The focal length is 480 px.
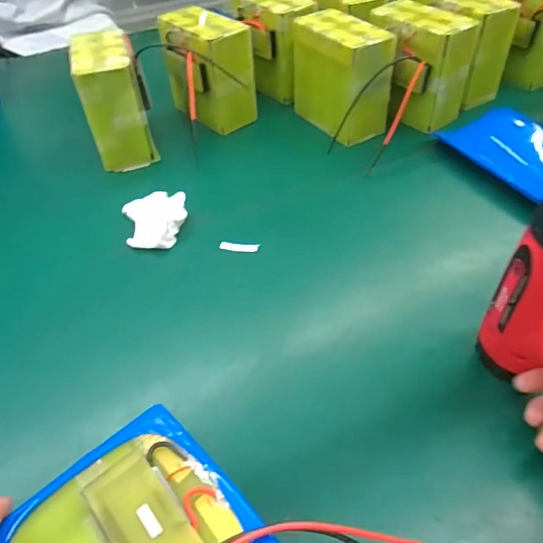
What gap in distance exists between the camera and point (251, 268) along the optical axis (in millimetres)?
553

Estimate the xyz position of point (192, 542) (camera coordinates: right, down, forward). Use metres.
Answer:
(-0.045, 0.154, 0.275)

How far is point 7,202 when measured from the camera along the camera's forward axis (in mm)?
726

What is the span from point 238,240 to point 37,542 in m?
0.367

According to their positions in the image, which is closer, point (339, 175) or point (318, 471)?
point (318, 471)

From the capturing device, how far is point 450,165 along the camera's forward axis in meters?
0.673

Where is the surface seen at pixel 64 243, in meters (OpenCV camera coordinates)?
(-0.265, -0.036, 0.618)

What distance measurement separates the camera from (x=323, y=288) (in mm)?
531

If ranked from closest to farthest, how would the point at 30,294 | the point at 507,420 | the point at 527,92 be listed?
the point at 507,420, the point at 30,294, the point at 527,92

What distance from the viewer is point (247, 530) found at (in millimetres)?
288

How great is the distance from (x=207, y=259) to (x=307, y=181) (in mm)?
193

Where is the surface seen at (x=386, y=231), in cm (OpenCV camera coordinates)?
(14.2, -5.0, 59.5)

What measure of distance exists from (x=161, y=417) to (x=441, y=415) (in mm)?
240

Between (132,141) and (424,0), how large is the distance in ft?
1.617

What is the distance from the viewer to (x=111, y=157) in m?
0.677

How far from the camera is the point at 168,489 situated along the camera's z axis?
0.299 meters

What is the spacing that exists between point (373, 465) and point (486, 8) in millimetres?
643

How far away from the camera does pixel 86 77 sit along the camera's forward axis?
605mm

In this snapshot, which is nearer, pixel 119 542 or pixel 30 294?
pixel 119 542

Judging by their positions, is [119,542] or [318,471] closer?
[119,542]

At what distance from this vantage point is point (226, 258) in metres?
0.565

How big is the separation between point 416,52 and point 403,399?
19.22 inches

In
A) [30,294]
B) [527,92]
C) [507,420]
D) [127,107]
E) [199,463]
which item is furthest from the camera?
[527,92]
